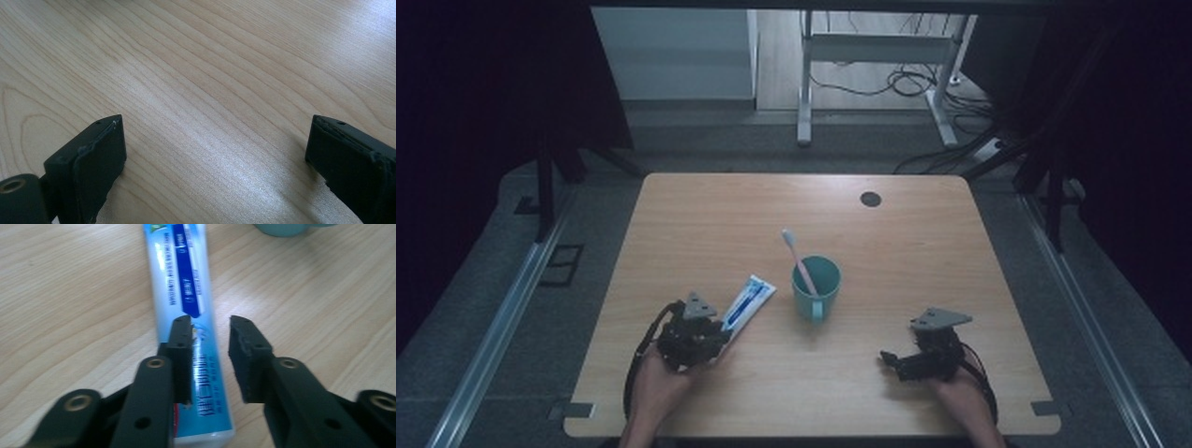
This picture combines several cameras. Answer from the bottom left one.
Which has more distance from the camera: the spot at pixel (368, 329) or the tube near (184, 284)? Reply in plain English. Comparing how far the tube near (184, 284) and the spot at pixel (368, 329) are from the camera, the farther is the spot at pixel (368, 329).
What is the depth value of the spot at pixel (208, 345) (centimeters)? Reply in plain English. From the lens, the spot at pixel (208, 345) is about 13.3cm away.
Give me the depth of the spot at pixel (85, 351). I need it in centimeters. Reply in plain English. Relative to the camera, the spot at pixel (85, 351) sits at a depth of 14.6cm.
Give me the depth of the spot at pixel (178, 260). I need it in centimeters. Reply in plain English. The spot at pixel (178, 260) has a depth from the camera of 14.6cm.
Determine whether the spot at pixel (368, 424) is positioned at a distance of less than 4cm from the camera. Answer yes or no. No.
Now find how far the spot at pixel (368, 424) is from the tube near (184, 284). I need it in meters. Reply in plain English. Between the tube near (184, 284) and the spot at pixel (368, 424), the distance is 0.118m.
